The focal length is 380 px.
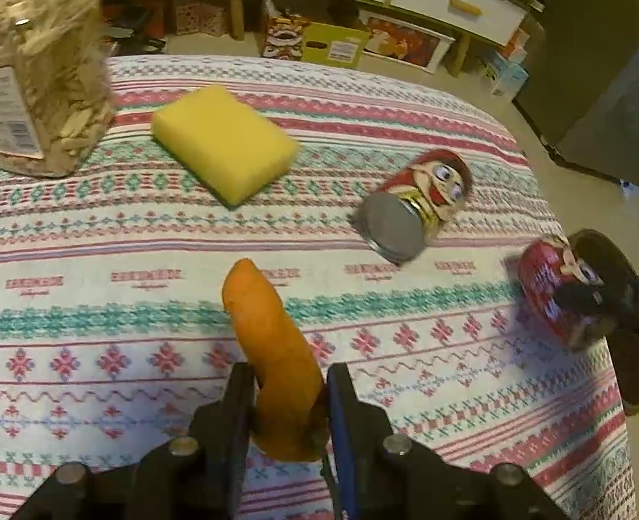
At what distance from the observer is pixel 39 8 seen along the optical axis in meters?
0.123

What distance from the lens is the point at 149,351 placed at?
171 millimetres

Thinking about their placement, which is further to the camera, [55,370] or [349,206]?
[349,206]

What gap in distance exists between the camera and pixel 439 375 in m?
0.215

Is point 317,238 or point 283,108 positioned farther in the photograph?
point 283,108

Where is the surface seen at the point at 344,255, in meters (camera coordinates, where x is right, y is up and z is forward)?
(0.016, 0.003, 0.239)

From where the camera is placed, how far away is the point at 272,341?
0.111 meters

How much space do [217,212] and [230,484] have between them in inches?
7.32

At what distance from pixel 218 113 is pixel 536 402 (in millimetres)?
302

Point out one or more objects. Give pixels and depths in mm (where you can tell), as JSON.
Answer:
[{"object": "yellow sponge", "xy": [225, 143], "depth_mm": 219}, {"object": "worktop", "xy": [2, 289], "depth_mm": 158}, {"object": "clear plastic jar", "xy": [32, 64]}, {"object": "orange peel-like scrap", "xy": [272, 350], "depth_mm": 110}]

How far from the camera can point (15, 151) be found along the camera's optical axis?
0.178 m

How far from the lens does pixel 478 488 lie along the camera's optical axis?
2.51 inches

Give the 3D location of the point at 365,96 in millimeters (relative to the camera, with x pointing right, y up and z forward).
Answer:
(47, 160, 341)

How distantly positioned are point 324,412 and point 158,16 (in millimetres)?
1044

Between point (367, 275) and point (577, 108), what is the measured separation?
4.059 feet

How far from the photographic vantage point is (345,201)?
0.863ft

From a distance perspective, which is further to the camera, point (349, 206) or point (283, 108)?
point (283, 108)

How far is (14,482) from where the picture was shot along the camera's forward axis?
0.369ft
